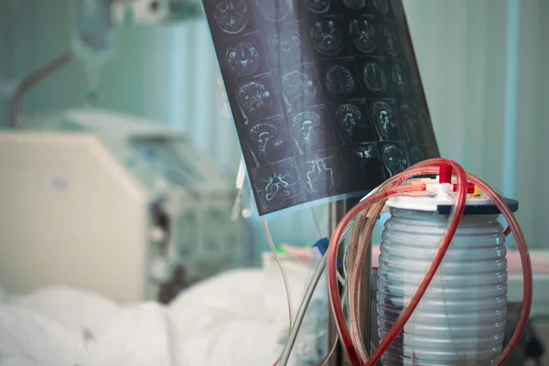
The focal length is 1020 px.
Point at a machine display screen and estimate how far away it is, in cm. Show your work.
Position in the image: (167, 160)
Endpoints: (134, 140), (199, 183)
Size in pixels = sqrt((199 - 134)^2 + (183 - 140)^2) = 78 px
Real size: about 18.0 cm
Distance = focal length * real size / size in pixels = 1020 * 18.0 / 78 = 235.4 cm
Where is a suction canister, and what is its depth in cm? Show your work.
Position in the image: (455, 283)
Endpoints: (442, 184), (444, 363)
Size in pixels = sqrt((444 - 442)^2 + (363 - 184)^2) = 179 px
Real size: about 20.0 cm
Distance = focal length * real size / size in pixels = 1020 * 20.0 / 179 = 114.0 cm
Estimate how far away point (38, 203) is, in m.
2.23
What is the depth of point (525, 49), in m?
1.83
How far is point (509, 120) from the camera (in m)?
1.84
